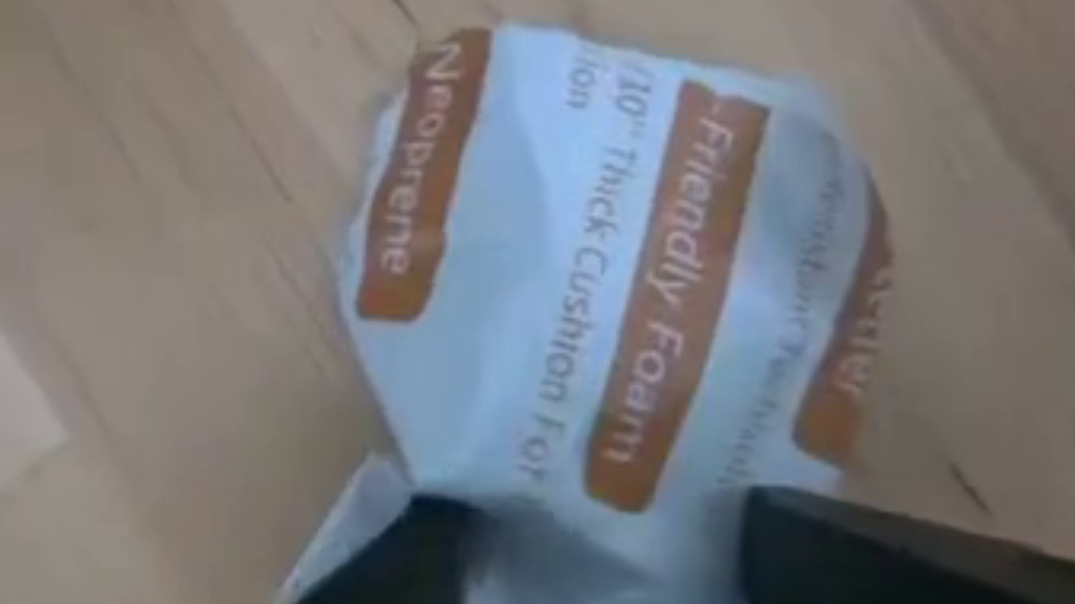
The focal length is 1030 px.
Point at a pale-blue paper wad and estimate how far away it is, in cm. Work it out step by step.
Pixel: (599, 316)
Edge pixels: (382, 414), (830, 492)
Size in pixels = sqrt((830 - 382)^2 + (492 - 414)^2) = 455 px
True size: about 4.3 cm
Distance = focal length * true size / size in pixels = 1030 * 4.3 / 455 = 9.7 cm
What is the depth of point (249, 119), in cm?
10.3
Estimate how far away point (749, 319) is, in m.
0.092
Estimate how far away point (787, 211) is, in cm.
9.2
